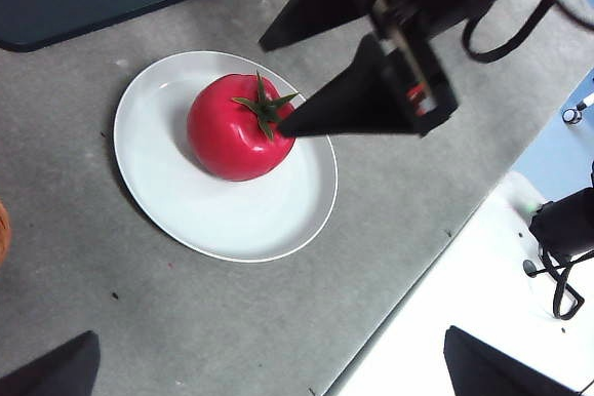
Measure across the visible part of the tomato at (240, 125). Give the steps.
Actual size ≈ 7.7 cm
Edge pixels: (238, 181), (242, 74)
Size in the image = sqrt((242 - 238)^2 + (181 - 74)^2) = 107 px
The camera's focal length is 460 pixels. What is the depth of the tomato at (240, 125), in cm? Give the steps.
Depth = focal length * actual size / size in the image = 460 * 7.7 / 107 = 33.1 cm
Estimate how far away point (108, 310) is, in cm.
30.9
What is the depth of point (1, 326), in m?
0.280
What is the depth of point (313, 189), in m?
0.408
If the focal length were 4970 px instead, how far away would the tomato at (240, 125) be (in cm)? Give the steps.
Depth = focal length * actual size / size in the image = 4970 * 7.7 / 107 = 357.7 cm
